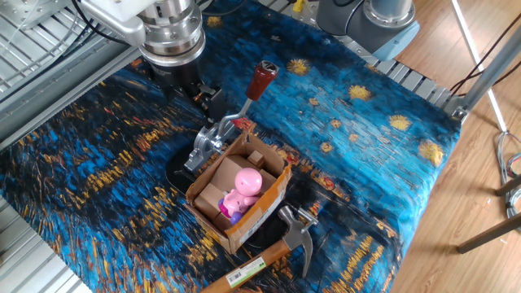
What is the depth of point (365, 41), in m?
0.904
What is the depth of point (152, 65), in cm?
51.8
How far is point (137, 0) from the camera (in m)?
0.412
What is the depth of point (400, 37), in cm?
84.4
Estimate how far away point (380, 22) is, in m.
0.830
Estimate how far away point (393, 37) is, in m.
0.850
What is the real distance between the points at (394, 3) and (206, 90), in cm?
47.7
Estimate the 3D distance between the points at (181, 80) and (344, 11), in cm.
55.0
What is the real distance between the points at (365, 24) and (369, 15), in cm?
2.6
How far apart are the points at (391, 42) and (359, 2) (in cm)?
12.7
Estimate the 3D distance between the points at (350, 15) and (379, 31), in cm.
9.4
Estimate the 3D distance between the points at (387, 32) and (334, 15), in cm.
15.1
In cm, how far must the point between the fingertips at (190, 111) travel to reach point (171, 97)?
4.3
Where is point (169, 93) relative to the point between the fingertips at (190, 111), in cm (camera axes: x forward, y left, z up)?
-0.5, 3.5, 3.0
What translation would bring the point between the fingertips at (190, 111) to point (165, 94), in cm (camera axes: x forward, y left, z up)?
-1.3, 4.0, 2.8
